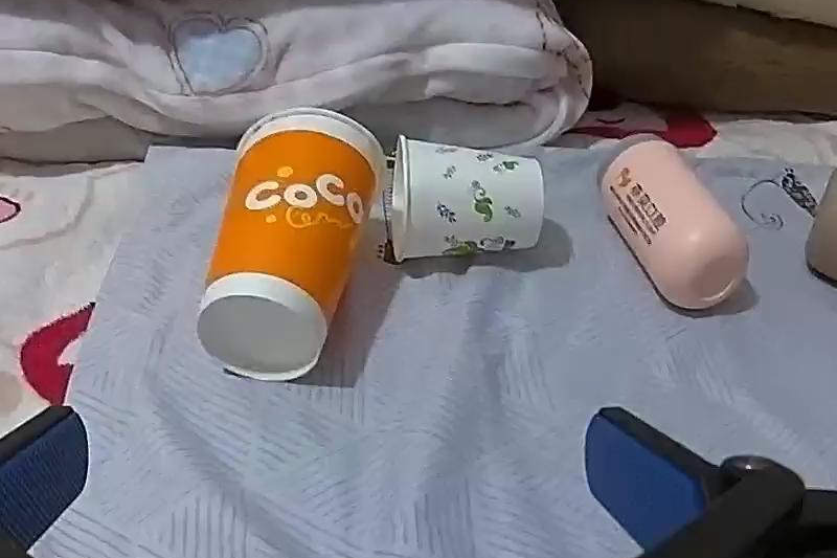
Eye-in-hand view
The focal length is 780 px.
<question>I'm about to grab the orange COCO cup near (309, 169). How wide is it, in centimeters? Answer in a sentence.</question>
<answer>Width-wise, the orange COCO cup near (309, 169) comes in at 6.7 cm.</answer>
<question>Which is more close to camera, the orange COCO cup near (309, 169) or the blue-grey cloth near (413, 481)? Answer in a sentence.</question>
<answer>Depth-wise, of the orange COCO cup near (309, 169) and the blue-grey cloth near (413, 481), the nearer is the blue-grey cloth.</answer>
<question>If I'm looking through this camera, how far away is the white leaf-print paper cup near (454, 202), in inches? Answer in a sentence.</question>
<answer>Seen from the camera, the white leaf-print paper cup near (454, 202) lies at a depth of 16.5 in.</answer>
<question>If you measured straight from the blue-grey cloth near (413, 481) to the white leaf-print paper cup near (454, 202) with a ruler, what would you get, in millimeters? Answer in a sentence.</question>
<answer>The white leaf-print paper cup near (454, 202) lies at a distance from the blue-grey cloth near (413, 481) of about 162 mm.</answer>
